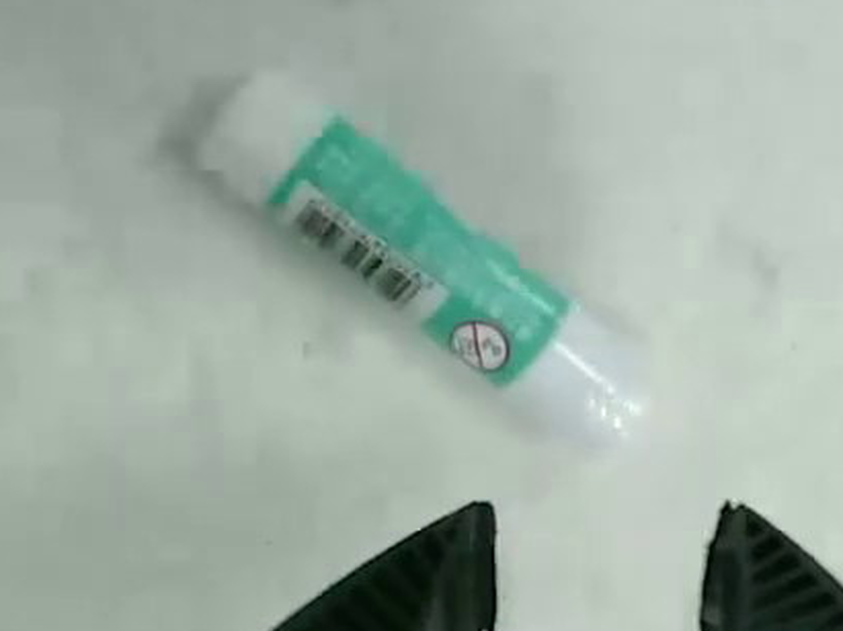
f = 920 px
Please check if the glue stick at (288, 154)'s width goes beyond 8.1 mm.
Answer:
Yes.
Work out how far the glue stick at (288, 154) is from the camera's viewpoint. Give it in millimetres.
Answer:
152 mm.
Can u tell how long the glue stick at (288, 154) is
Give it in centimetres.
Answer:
8.9 cm.
